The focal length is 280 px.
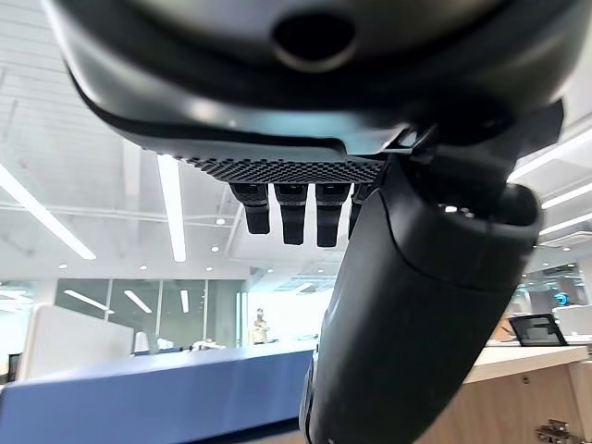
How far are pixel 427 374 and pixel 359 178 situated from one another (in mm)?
57

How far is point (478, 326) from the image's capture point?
6.1 centimetres

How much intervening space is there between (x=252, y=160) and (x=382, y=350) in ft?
0.196

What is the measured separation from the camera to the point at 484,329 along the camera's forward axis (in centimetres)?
6.1

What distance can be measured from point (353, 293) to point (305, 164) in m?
0.039

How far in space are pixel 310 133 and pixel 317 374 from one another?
0.067 m

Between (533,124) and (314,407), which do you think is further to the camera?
(314,407)

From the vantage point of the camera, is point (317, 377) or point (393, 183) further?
point (317, 377)

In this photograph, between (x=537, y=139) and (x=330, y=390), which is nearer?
(x=537, y=139)

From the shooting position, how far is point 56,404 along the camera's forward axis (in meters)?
0.133

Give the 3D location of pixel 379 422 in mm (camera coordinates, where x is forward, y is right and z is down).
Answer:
(72, 18, 49)

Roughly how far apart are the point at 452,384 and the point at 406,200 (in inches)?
1.81

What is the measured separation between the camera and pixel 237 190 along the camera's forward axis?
0.117m

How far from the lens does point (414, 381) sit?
6.8 centimetres

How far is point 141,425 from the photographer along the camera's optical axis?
0.142 m

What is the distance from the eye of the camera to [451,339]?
0.063 meters

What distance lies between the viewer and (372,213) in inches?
2.61

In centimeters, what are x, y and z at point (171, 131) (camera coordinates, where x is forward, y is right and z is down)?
(6.2, -3.1, -2.3)

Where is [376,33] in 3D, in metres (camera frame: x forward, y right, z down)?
(0.045, 0.011, -0.032)

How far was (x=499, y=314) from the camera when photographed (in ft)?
0.198
